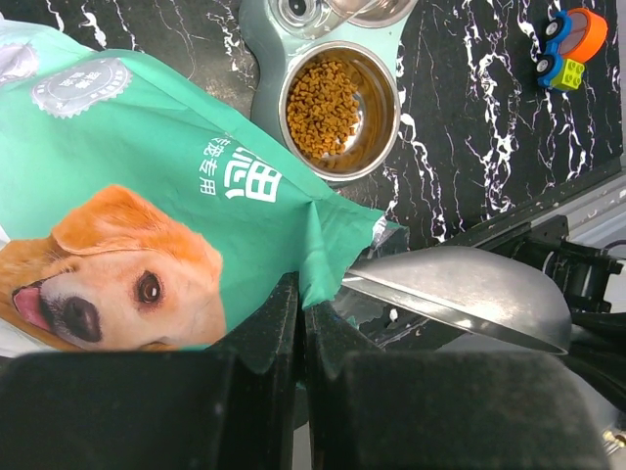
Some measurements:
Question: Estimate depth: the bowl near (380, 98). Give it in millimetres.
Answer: 406 mm.

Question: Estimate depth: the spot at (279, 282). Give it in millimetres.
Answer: 130 mm.

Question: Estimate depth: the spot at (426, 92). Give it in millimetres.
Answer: 472 mm.

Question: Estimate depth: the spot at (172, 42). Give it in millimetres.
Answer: 363 mm.

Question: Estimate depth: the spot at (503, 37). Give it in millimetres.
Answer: 496 mm.

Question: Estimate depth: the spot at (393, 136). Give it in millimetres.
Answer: 407 mm.

